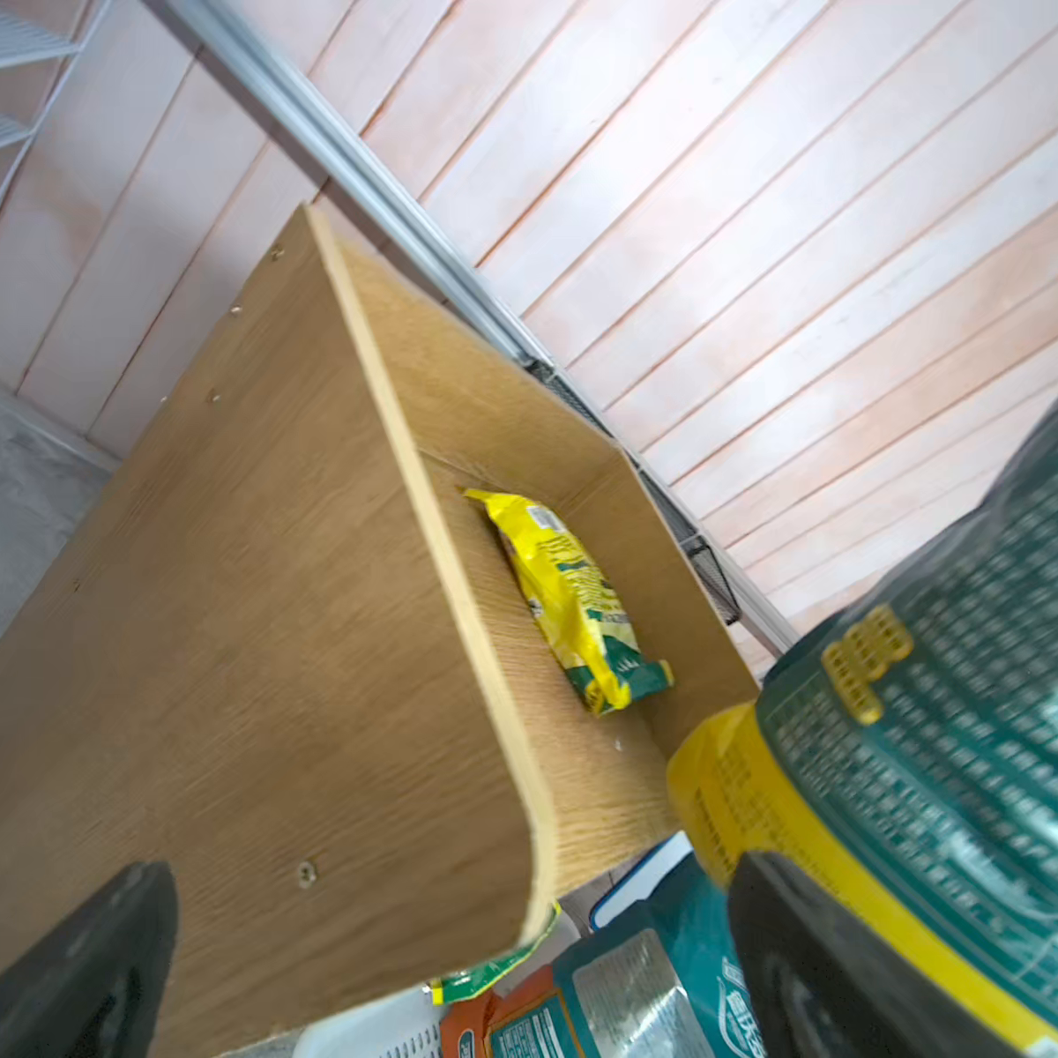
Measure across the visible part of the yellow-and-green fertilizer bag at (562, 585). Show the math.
True size ~ 14.4 cm
Opposite edges: (503, 494), (636, 699)
Size in the image = sqrt((636 - 503)**2 + (699 - 494)**2) = 244 px
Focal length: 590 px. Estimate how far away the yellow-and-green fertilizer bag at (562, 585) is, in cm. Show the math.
Distance = focal length * true size / size in the image = 590 * 14.4 / 244 = 34.8 cm
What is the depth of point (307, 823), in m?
0.190
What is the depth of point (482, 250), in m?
0.531
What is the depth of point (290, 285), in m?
0.243
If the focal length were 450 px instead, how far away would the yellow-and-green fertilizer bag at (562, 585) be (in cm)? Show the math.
Distance = focal length * true size / size in the image = 450 * 14.4 / 244 = 26.6 cm
